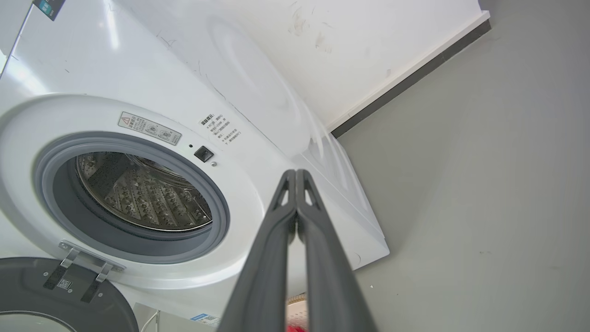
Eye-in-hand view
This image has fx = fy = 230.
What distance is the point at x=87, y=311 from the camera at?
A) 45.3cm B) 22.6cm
A
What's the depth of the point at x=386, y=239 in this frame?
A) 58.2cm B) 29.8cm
A
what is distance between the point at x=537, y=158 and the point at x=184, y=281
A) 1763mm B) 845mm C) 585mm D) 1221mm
B
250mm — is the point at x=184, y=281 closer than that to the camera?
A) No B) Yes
A
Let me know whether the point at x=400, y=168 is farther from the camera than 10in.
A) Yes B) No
A
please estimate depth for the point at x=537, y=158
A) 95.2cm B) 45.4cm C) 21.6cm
B
